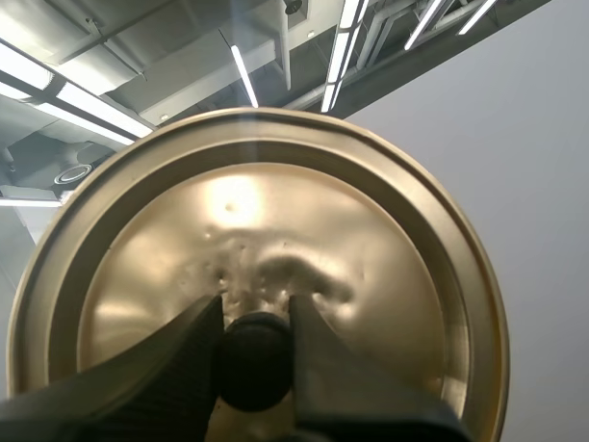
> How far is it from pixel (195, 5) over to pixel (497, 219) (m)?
Between pixel (195, 5) and pixel (497, 219), the distance is 2.35 metres.
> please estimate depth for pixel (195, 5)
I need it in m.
Along the camera's viewing axis, pixel (195, 5) is 2.20 metres out.
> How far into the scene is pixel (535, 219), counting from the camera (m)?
The depth at pixel (535, 219) is 0.41 metres.
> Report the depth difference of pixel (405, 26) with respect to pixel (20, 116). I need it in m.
Pixel (405, 26) is farther from the camera than pixel (20, 116) by 1.06 metres.
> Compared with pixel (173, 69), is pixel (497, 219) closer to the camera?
yes
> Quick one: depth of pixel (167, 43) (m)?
Pixel (167, 43) appears at a camera distance of 2.41 metres.
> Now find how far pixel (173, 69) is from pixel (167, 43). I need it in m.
Between pixel (167, 43) and pixel (173, 69), the distance is 0.28 metres.
